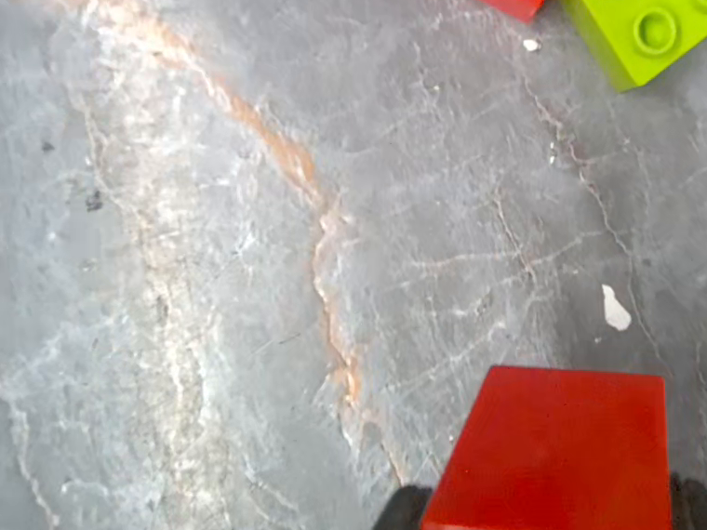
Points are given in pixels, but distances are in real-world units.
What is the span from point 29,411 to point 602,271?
0.133 metres

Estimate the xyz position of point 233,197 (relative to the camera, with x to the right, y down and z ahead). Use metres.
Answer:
(-0.025, -0.016, 0.158)

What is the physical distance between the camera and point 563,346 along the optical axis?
0.495 feet

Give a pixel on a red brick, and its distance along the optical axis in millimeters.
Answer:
(552, 443), 93 millimeters

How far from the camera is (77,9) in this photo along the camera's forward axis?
157mm

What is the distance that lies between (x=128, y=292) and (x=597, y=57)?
0.391 ft

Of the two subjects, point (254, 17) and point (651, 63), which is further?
point (254, 17)

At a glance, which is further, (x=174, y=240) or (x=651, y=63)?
(x=174, y=240)

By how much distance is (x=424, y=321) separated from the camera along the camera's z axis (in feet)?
0.510

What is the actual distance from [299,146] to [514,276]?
5.8 cm

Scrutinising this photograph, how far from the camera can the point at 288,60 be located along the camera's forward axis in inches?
5.93

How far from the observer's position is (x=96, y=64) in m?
0.158

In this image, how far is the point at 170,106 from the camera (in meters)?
0.157

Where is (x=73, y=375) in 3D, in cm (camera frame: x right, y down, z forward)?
(-5.8, 2.1, 17.1)

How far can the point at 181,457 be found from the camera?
0.559 feet

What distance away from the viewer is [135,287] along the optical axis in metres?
0.165

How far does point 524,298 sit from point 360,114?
0.057 m

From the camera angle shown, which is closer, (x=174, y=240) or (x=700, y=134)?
(x=700, y=134)
